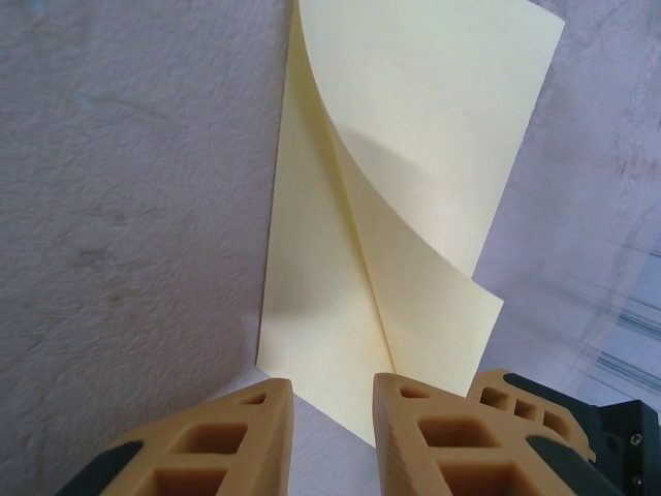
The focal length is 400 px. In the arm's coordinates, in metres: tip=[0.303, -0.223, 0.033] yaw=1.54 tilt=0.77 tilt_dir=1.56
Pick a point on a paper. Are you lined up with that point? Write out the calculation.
Paper: at (409, 102)
Going straight down, the gripper lands at: (284, 356)
Offset right in the image ≈ 0.041 m
Offset up in the image ≈ 0.060 m
Image right, in the arm's axes = (cos(yaw), sin(yaw)) = (cos(1.54), sin(1.54)) = (0.031, 1.000)
Image up, in the arm's axes = (-sin(yaw), cos(yaw)) = (-1.000, 0.031)
Move = offset right × image right + offset up × image up = 0.041 × (0.031, 1.000) + 0.060 × (-1.000, 0.031) = (-0.059, 0.043) m
Goal = tip + move = (0.303, -0.223) + (-0.059, 0.043) = (0.244, -0.180) m
Distance to move = √((-0.059)² + 0.043²) = 0.073 m
Lined up (within 0.02 m)? 0.073 ≥ 0.02, so no
